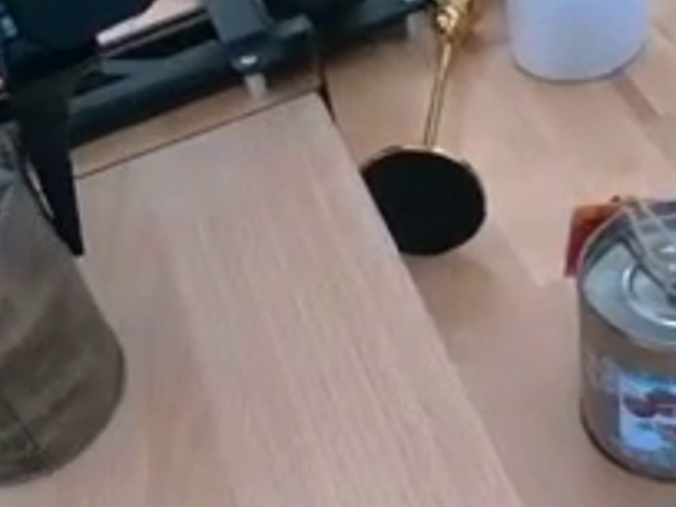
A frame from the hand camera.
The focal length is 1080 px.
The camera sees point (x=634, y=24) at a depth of 0.637 metres.
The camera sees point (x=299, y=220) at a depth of 0.395 metres.
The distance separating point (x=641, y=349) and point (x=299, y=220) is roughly 0.133 metres.
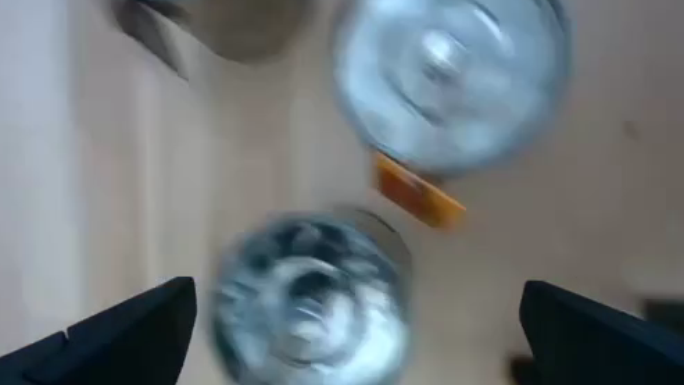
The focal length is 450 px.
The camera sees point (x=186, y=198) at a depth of 0.255 metres.
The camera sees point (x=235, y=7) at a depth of 0.188 metres.
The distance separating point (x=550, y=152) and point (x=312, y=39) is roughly 0.134 metres.
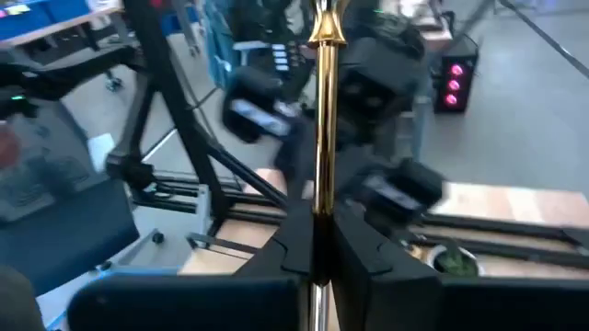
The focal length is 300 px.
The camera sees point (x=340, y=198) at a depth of 0.229 metres.
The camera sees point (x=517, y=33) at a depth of 3.497 metres.
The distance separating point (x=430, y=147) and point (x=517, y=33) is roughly 2.563 metres.
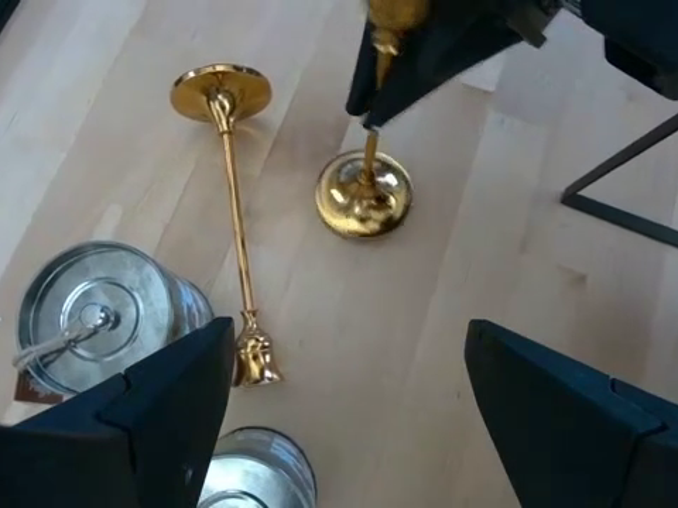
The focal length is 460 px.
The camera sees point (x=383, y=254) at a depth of 0.315 metres.
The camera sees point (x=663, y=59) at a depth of 0.134 metres.
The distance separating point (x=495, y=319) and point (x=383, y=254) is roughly 0.085 metres.
